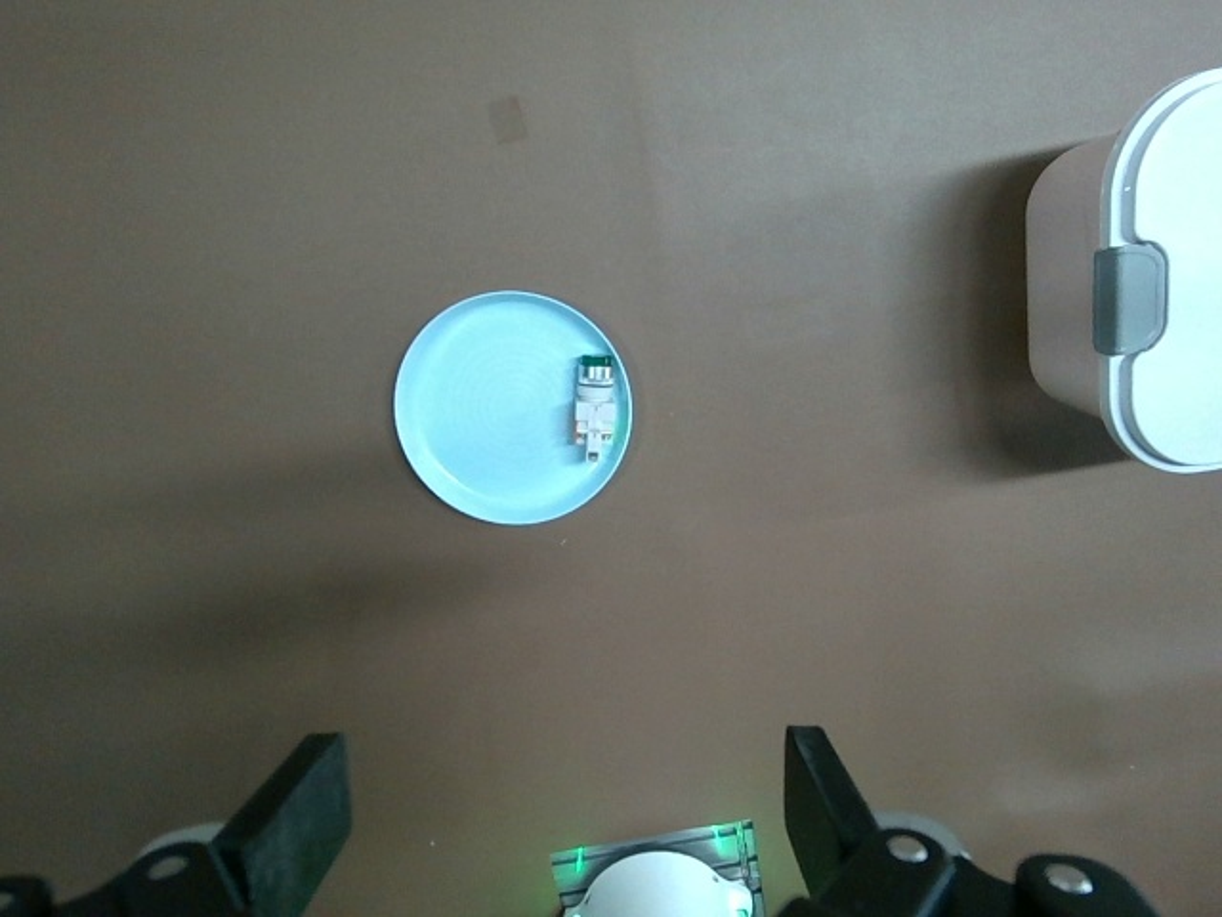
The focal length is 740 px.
I'm wondering whether the light blue plate is less wide than 300 mm.
Yes.
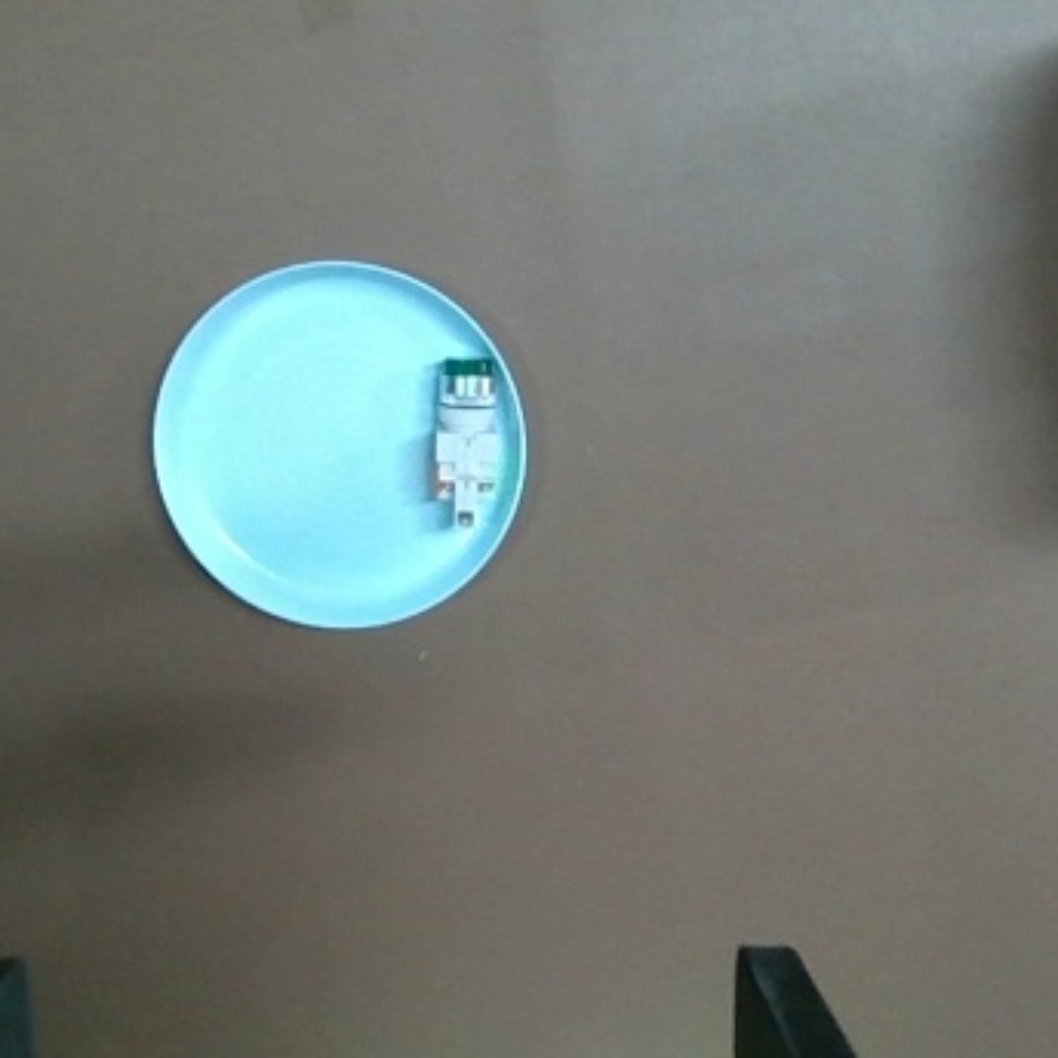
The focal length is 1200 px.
I'm wondering whether the blue plate is less wide than 70 mm.
No.
